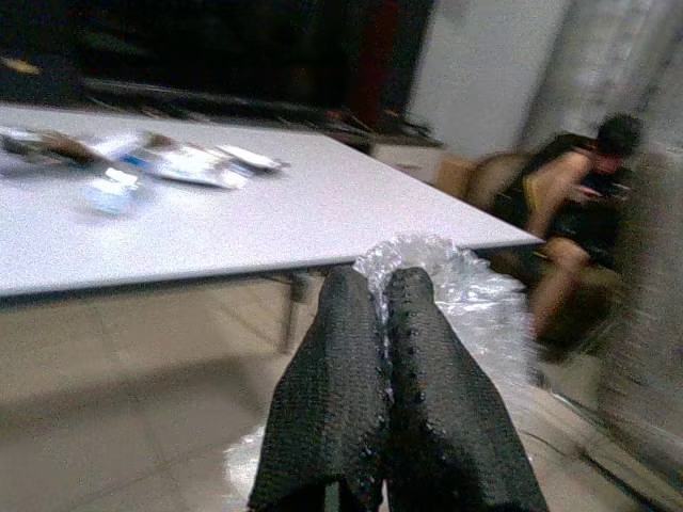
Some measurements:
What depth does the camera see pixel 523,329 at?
about 0.122 m
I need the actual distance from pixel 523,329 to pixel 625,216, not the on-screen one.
about 0.921 m
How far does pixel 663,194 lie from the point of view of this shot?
about 0.823 m
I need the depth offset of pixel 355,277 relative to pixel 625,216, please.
about -0.780 m
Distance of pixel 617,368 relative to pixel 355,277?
about 0.937 m
